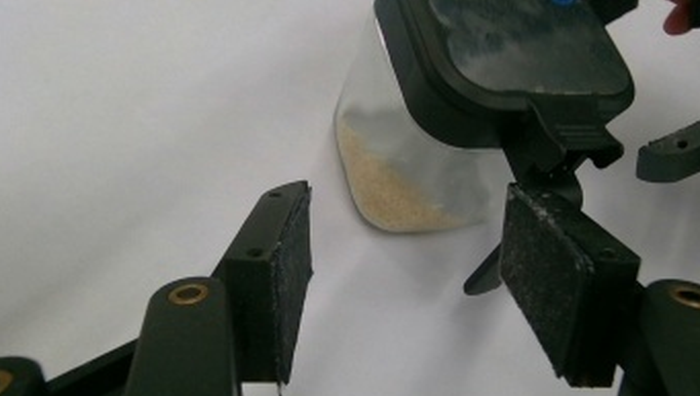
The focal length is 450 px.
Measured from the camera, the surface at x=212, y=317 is 6.5 centimeters away.
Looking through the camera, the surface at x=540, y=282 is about 8.7 centimeters away.
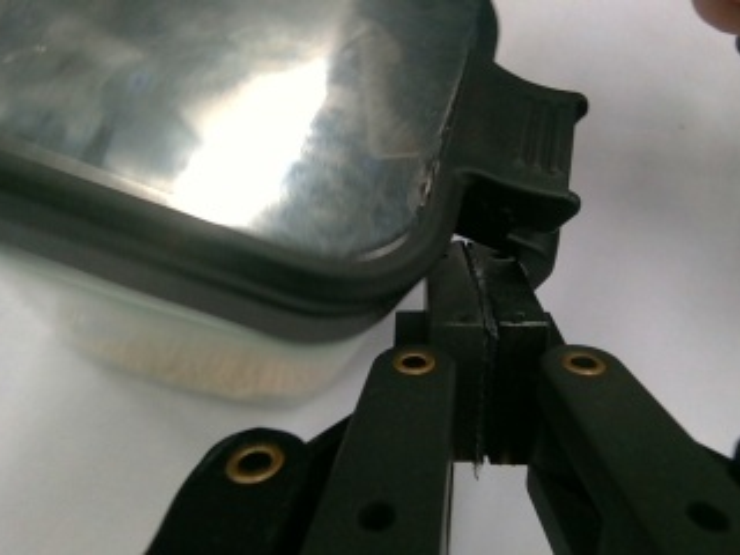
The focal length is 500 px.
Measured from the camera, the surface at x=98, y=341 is 13.2 centimeters away.
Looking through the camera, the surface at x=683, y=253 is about 19.3 centimeters away.
